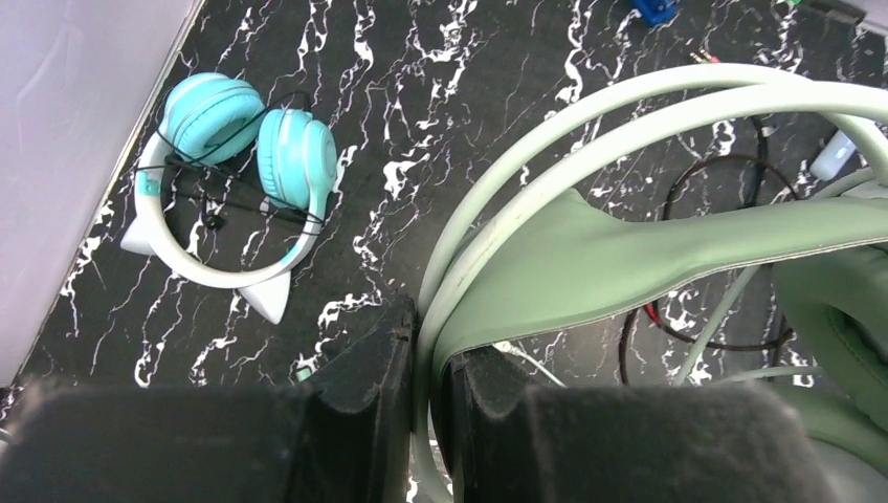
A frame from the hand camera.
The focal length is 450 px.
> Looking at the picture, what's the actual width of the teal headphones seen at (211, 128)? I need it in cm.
My estimate is 17.2 cm.
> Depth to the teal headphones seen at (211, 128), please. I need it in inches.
Depth: 15.2 in.
